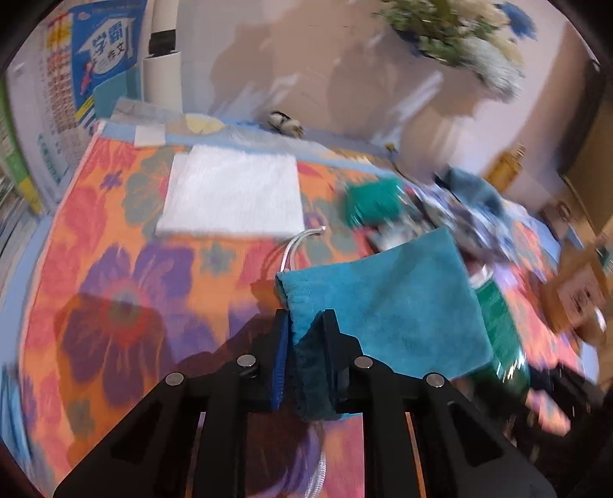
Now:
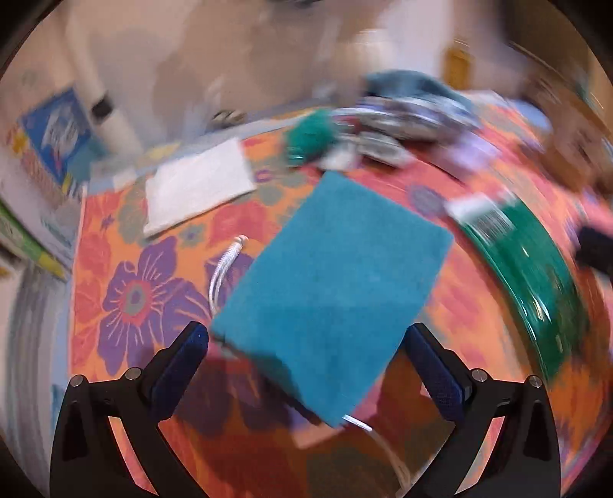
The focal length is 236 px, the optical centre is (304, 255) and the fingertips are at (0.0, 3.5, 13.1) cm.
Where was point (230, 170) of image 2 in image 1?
[280, 197]
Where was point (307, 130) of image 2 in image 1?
[378, 198]
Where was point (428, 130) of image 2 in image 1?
[477, 247]
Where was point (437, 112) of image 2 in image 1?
[492, 236]
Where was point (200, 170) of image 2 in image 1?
[245, 178]
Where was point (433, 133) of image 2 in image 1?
[478, 251]
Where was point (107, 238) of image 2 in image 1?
[105, 202]
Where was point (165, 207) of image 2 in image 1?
[190, 205]
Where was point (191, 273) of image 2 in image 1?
[208, 312]
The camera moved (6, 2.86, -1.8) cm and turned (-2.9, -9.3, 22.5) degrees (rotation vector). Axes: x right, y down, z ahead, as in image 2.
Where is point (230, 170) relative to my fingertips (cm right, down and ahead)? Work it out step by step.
In image 1: (280, 197)
Lens distortion: too large to triangulate
Depth by eye ≈ 20.0 cm
Right of the camera ≈ -6.8 cm
Down from the camera ≈ -7.8 cm
From the fingertips = (right, down, depth) - fingertips = (-6.8, -7.8, 20.0) - (0.0, 3.5, 13.1) = (-6.8, -11.3, 6.9) cm
Between the fingers? no
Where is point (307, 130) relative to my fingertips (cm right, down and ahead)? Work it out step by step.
In image 1: (378, 198)
Lens distortion: large, but it has little effect on this depth
Corrected for the turn = (378, 198) rotated by (2.9, 9.3, -22.5) degrees = (390, 148)
Disparity in x = 390 - 307 = 83 px
Pixels from centre = 390 - 304 = 86 px
Depth = (focal length * move right - pixels from centre * move ahead) / disparity = (236 * 6 - 86 * (-1.8)) / 83 = (1416 - (-154.8)) / 83 = 1570.8 / 83 = 18.9 cm
Right of the camera ≈ 0.3 cm
Down from the camera ≈ -11.1 cm
From the fingertips = (right, down, depth) - fingertips = (0.3, -11.1, 18.9) - (0.0, 3.5, 13.1) = (0.3, -14.6, 5.8) cm
Between the fingers? no
